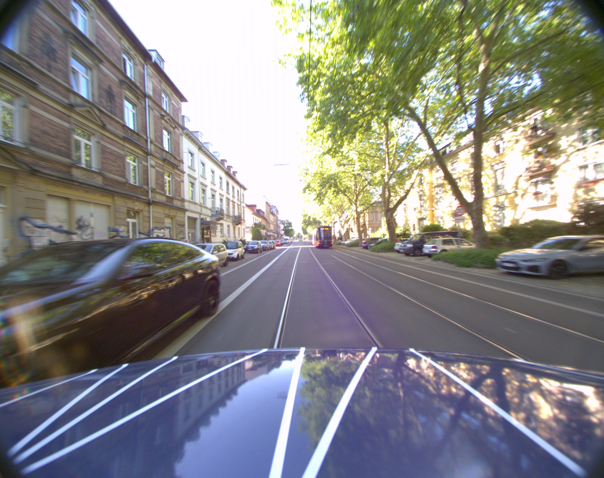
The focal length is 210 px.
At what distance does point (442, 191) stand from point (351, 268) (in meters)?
27.7

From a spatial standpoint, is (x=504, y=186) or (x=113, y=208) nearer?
(x=113, y=208)

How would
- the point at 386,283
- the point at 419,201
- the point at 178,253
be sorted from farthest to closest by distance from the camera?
the point at 419,201 > the point at 386,283 > the point at 178,253

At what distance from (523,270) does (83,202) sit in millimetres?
20132

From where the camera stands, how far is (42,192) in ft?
30.1

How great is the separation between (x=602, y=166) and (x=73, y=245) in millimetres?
33193

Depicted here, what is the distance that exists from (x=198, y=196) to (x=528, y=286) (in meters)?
25.8

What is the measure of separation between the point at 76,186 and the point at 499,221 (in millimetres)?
34331

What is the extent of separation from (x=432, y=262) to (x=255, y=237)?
43151 mm

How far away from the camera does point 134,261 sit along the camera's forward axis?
436 cm

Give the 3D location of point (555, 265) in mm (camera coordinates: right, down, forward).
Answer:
(8882, 837, 7463)

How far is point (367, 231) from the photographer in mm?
63970

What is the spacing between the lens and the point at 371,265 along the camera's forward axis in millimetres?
12396

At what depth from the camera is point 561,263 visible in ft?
24.2

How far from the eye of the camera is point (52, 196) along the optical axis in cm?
966

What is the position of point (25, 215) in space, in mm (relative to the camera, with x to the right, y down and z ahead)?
(-11246, -1030, 8576)

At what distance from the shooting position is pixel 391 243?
23501 mm

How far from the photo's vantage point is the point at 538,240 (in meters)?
15.6

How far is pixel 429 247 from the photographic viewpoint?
49.5 ft

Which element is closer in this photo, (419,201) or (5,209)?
(5,209)

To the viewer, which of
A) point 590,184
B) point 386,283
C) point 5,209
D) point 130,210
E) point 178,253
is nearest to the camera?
point 178,253

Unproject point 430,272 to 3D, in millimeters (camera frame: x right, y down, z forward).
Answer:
(6027, 1482, 10053)

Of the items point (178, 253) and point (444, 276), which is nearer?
point (178, 253)
